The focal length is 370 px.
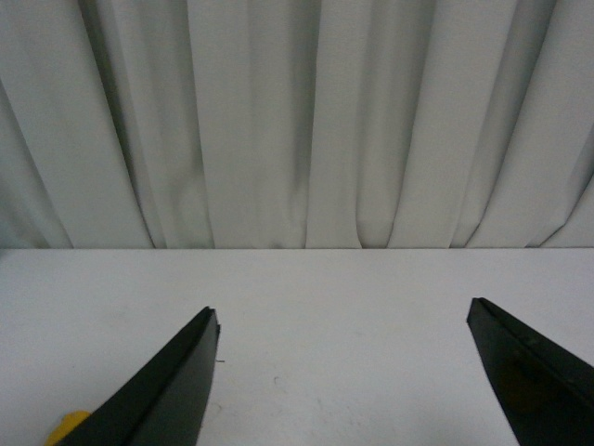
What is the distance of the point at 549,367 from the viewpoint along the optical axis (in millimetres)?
73

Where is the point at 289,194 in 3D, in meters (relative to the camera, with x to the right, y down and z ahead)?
(-0.012, -0.046, 0.523)

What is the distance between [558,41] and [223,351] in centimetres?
50.2

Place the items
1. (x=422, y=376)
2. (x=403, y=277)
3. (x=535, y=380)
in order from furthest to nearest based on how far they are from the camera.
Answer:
(x=403, y=277) > (x=422, y=376) > (x=535, y=380)

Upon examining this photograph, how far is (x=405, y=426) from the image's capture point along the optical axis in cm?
34.3

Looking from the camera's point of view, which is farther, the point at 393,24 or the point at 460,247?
the point at 460,247

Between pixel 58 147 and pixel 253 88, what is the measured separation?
271 mm

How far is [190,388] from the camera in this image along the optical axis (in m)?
0.081

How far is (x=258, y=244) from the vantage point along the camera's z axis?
58.7 centimetres

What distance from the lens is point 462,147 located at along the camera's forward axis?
0.462m

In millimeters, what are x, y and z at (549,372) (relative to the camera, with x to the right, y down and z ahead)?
(50, 29, 72)

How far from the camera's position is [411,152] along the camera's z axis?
18.68 inches

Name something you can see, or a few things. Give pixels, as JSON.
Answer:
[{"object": "beetle toy", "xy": [67, 425]}]

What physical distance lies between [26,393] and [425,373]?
0.417m

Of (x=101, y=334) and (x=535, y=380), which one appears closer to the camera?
(x=535, y=380)

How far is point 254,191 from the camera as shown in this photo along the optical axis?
516 millimetres

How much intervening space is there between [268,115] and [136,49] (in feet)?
0.531

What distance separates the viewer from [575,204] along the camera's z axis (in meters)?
0.539
